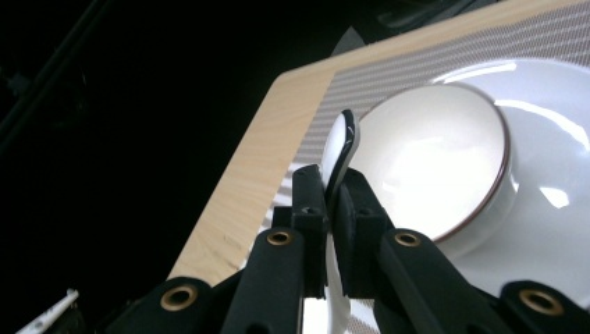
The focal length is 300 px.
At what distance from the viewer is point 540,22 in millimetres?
235

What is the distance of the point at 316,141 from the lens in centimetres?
38.0

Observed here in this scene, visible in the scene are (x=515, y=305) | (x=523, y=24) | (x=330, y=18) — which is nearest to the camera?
(x=515, y=305)

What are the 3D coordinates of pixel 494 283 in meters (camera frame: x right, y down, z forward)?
(0.113, 0.065, 0.168)

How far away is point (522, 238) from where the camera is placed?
17.0 centimetres

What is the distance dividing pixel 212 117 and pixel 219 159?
0.159 metres

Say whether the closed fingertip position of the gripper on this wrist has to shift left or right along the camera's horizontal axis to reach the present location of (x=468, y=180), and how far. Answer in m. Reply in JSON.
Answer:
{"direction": "right", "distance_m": 0.077}

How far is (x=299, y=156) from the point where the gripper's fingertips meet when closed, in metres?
0.280

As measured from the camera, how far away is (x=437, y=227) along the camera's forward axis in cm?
14.6

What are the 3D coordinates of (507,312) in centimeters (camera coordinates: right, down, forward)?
(3.8, 2.6, 5.3)

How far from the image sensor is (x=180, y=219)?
109.8cm

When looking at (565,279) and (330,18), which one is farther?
(330,18)

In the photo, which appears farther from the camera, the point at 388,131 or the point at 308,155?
the point at 308,155

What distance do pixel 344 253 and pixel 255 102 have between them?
1187 mm

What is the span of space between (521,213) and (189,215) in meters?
1.082

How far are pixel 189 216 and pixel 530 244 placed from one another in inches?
42.96

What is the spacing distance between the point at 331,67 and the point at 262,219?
0.241m

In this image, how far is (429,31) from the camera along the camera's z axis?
0.323 meters

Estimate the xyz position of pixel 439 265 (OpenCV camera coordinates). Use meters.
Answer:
(0.029, 0.020, 0.061)

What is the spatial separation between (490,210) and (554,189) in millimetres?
72

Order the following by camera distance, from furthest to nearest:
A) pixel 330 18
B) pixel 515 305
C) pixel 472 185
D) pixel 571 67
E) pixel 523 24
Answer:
pixel 330 18 > pixel 523 24 > pixel 571 67 > pixel 472 185 > pixel 515 305

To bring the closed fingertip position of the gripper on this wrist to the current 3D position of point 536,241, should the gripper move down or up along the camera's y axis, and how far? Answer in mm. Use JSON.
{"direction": "down", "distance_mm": 32}

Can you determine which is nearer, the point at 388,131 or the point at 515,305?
the point at 515,305

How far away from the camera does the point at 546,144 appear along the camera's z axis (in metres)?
0.189

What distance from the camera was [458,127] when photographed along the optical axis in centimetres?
17.2

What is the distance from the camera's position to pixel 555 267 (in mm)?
152

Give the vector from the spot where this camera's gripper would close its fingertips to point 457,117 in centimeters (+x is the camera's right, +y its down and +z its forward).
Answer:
(8.6, -3.7, 6.2)
